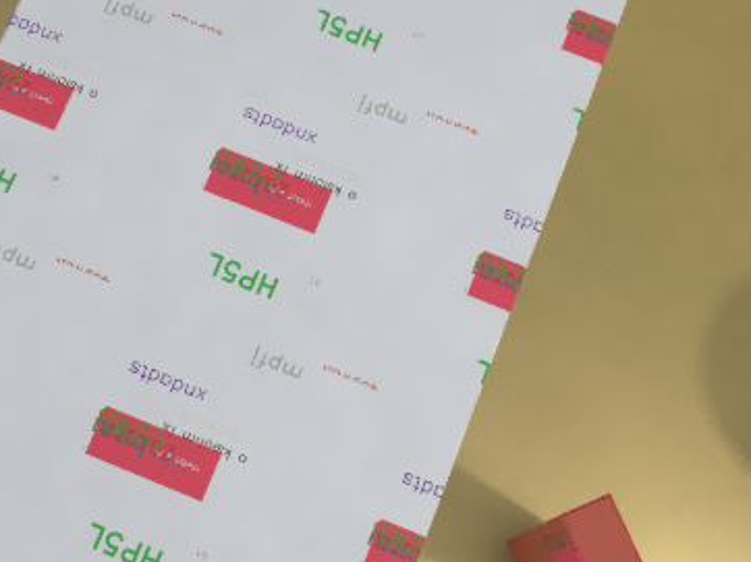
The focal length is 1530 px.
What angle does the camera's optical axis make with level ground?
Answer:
~76 degrees
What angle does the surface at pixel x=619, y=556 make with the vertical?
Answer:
~90 degrees
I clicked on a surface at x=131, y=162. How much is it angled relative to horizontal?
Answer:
~0 degrees
